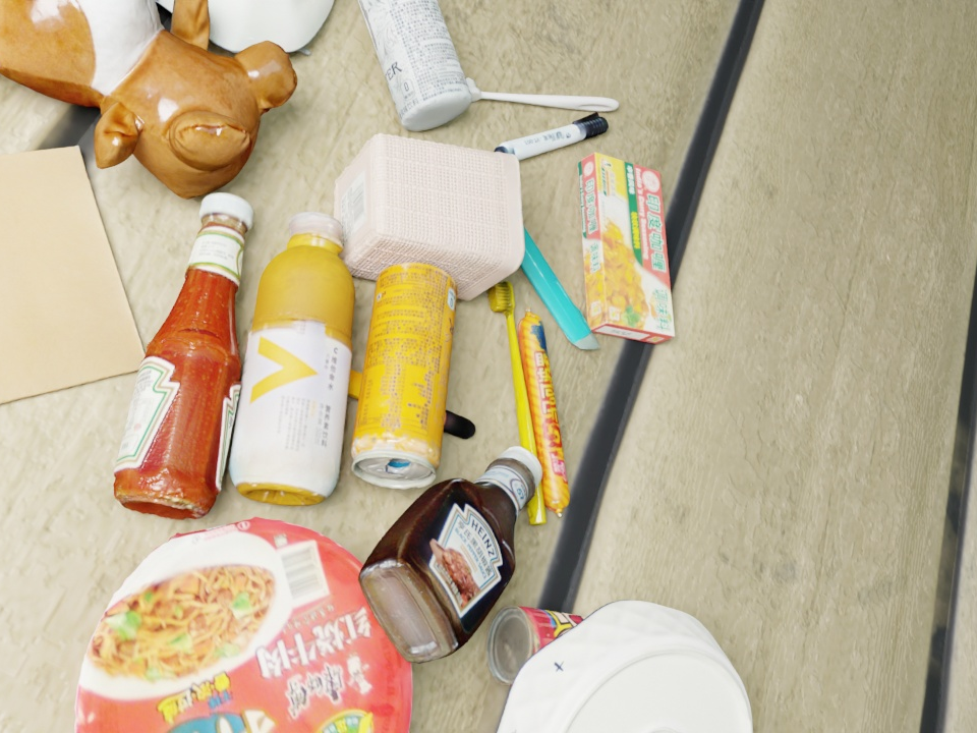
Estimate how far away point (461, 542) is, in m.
0.583
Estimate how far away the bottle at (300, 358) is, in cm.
60.0
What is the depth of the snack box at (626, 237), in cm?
80.0
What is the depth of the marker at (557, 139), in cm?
79.9
